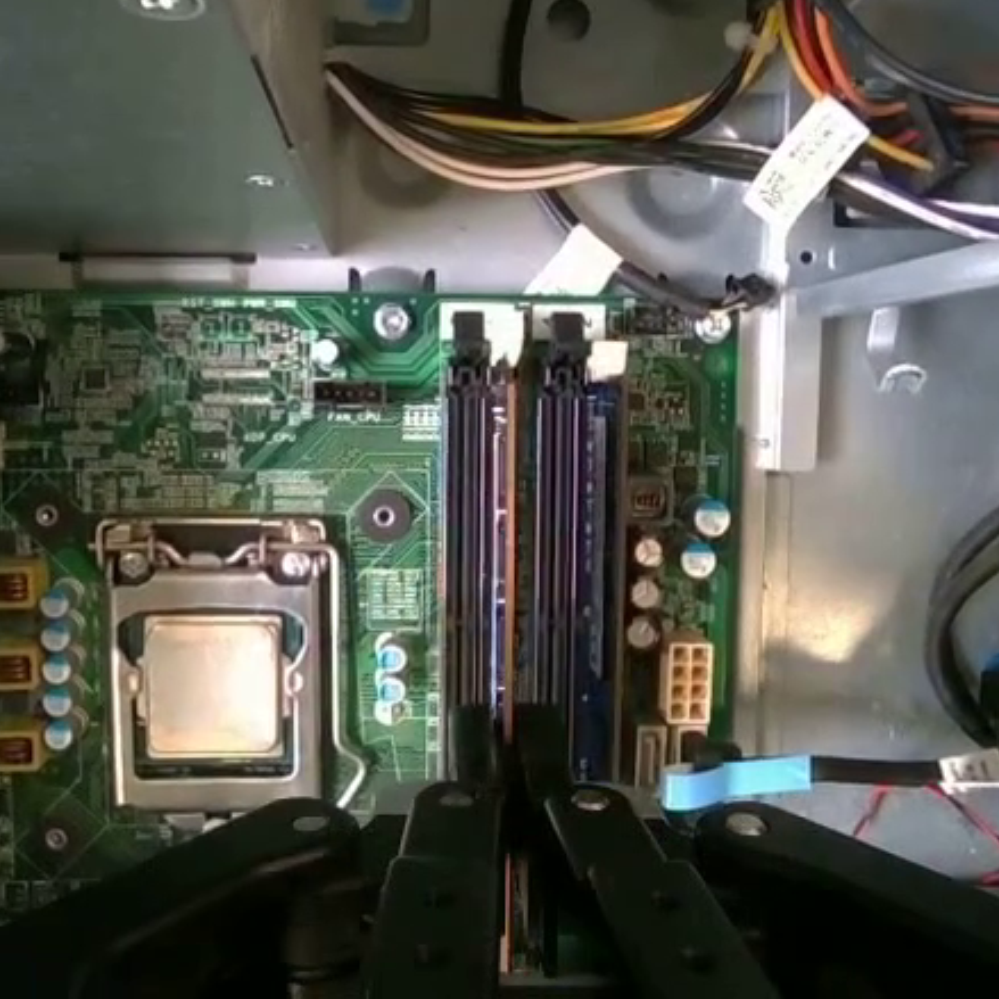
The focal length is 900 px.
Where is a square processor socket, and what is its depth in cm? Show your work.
Pixel: (212, 667)
Edges: (211, 615), (211, 758)
Size in pixels = 758 − 615 = 143 px
Real size ≈ 3.3 cm
Depth = focal length × real size / size in pixels = 900 × 3.3 / 143 = 20.8 cm
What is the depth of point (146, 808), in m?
0.203
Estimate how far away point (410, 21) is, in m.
0.203
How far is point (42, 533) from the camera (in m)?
0.199
